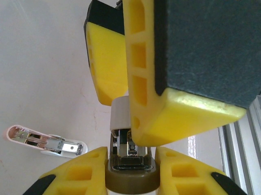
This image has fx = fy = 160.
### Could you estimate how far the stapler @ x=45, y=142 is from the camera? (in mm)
237 mm

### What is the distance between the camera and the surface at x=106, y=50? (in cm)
11.9 cm

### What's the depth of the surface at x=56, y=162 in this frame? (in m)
0.247 m

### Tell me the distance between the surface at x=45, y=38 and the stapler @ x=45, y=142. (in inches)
10.5 in

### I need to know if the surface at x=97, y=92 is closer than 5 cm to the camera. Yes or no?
no

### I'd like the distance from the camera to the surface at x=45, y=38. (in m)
0.383 m

